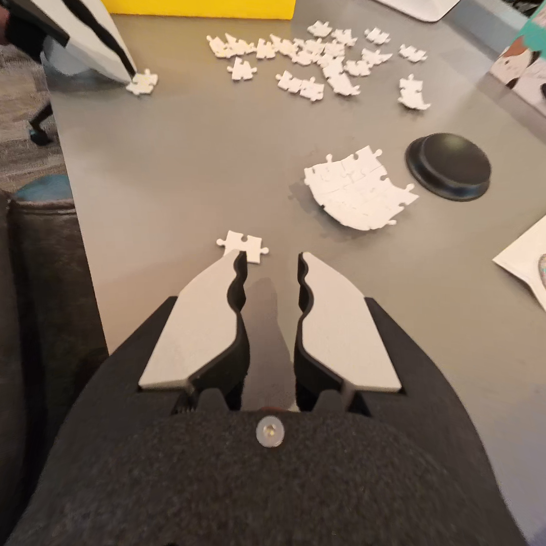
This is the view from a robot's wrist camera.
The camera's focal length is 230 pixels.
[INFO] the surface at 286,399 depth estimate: 152 mm
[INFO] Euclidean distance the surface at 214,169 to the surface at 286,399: 206 mm
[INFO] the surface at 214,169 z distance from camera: 220 mm
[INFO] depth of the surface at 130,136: 226 mm
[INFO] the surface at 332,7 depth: 361 mm
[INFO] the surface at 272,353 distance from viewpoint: 162 mm
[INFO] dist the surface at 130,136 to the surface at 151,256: 137 mm
